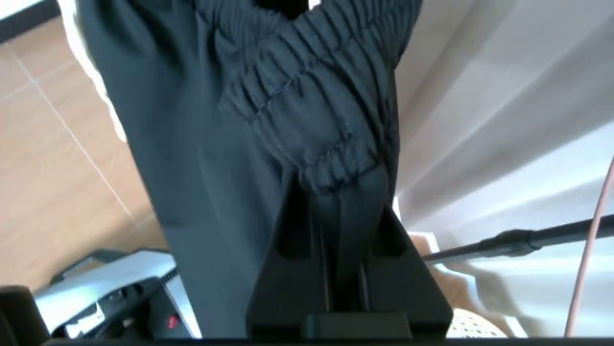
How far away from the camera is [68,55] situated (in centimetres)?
135.1

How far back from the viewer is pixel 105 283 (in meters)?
0.872

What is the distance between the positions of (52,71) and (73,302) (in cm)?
103.0

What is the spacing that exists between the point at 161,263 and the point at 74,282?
0.226 meters

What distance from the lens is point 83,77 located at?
4.338 ft

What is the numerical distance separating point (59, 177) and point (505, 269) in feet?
5.227

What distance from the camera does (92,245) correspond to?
43.78 inches

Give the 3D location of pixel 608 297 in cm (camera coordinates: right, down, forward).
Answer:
(68.7, 27.5, 68.6)

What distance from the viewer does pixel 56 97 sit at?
4.169 ft

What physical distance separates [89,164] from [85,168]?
0.064 feet

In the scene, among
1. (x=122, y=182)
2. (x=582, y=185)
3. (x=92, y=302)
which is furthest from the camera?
(x=122, y=182)

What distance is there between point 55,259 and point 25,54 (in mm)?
924

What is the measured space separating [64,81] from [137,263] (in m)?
0.930

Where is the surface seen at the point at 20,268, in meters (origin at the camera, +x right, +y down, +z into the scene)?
(-0.956, 0.318, 1.035)

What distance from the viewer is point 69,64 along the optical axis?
1340 mm

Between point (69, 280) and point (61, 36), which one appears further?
point (61, 36)

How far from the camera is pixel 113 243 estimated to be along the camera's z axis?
112.3 cm

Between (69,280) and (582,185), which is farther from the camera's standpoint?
(69,280)

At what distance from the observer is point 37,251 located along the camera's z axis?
106.1 centimetres

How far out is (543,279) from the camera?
828 millimetres

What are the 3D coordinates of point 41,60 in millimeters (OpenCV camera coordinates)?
(-1136, -497, 1326)

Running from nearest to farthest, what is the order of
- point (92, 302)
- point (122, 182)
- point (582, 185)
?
1. point (582, 185)
2. point (92, 302)
3. point (122, 182)

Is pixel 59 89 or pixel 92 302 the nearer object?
pixel 92 302
